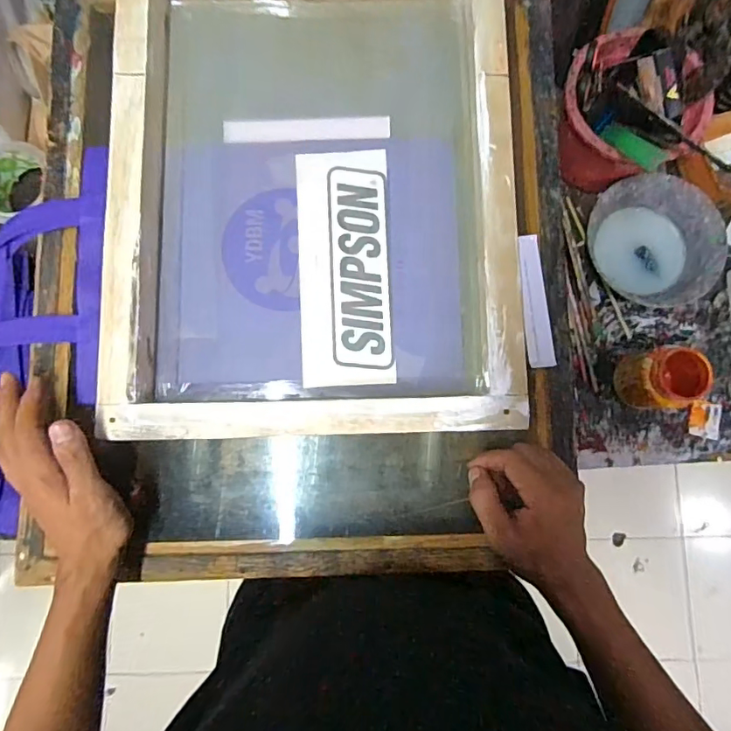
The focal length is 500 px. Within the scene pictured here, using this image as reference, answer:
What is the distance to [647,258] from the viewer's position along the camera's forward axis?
0.60 meters

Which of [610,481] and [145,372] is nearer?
[145,372]

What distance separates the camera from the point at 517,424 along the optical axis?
0.42m

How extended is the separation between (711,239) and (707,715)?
126.3 centimetres

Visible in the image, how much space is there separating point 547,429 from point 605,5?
0.51 m

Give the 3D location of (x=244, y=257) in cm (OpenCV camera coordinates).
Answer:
(-11.3, -10.2, 47.4)

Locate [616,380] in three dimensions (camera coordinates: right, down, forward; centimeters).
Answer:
(30.4, 1.8, 59.3)

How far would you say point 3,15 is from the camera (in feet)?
2.03

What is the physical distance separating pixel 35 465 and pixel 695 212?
711mm

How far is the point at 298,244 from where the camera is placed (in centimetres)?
47.5

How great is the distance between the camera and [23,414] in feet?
1.34

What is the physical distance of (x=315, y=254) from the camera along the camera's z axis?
0.47 m

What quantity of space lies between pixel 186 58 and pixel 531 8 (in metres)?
0.35

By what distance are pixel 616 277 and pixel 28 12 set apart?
803 mm

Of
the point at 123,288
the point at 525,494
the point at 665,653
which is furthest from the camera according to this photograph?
the point at 665,653

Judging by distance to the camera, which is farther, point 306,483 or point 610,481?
point 610,481

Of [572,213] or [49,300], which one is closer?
[49,300]

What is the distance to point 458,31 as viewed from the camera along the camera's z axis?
488 millimetres

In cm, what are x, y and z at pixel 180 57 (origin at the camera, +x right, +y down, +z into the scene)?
(-18.2, -30.6, 49.3)

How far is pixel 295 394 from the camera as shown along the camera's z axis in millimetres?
464

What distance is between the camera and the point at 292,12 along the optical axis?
50.7 centimetres

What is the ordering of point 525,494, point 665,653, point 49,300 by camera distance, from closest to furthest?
point 525,494, point 49,300, point 665,653

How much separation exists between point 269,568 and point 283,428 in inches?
5.17
